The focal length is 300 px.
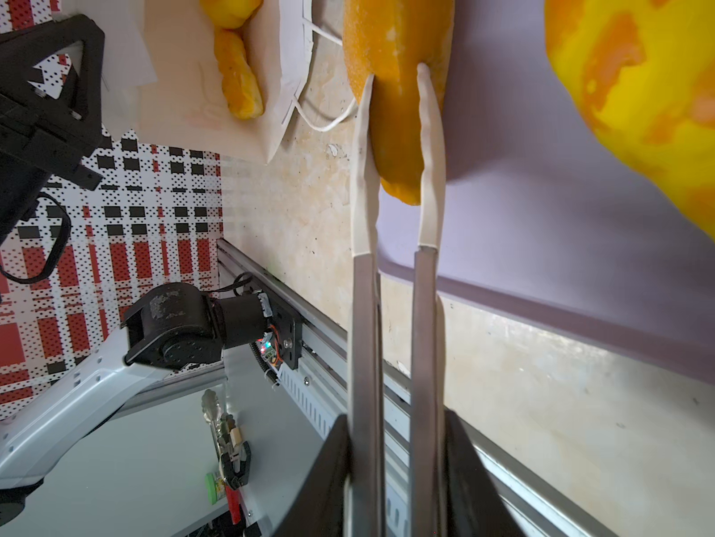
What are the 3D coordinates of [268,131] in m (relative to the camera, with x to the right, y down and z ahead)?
(-0.103, -0.154, 0.370)

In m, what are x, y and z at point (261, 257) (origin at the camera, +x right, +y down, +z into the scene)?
(-0.141, -0.016, 0.474)

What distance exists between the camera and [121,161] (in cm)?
58.0

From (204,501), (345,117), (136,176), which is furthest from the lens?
(204,501)

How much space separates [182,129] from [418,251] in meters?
0.336

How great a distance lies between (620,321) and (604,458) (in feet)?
0.199

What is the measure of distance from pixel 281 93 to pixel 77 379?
0.369 m

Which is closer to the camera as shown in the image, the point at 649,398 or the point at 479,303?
the point at 649,398

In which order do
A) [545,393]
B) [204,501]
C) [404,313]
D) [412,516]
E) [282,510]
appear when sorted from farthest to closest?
[204,501]
[282,510]
[404,313]
[545,393]
[412,516]

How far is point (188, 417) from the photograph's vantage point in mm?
782

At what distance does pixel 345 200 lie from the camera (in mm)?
272

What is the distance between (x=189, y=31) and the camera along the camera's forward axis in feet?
1.141

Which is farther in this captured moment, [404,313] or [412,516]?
[404,313]

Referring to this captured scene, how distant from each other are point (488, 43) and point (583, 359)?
15.1cm

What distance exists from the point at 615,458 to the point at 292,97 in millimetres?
366

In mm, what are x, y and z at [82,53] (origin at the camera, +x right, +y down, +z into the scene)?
(-202, -150, 246)

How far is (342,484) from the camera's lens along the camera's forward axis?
3.00 inches

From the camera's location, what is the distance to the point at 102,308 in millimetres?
618

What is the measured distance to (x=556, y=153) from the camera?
0.407ft

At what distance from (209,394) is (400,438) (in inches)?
25.65

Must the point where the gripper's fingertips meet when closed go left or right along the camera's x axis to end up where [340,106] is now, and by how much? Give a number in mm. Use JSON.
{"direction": "left", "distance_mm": 23}

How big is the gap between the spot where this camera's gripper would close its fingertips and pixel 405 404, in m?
0.151

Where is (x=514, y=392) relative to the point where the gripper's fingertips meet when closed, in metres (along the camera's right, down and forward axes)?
(0.077, 0.015, 0.062)

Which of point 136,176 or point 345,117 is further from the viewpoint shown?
point 136,176

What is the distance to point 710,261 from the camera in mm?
89

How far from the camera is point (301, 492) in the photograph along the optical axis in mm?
68

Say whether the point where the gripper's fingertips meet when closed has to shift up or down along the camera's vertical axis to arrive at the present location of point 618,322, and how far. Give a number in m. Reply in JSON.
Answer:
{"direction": "up", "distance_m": 0.028}
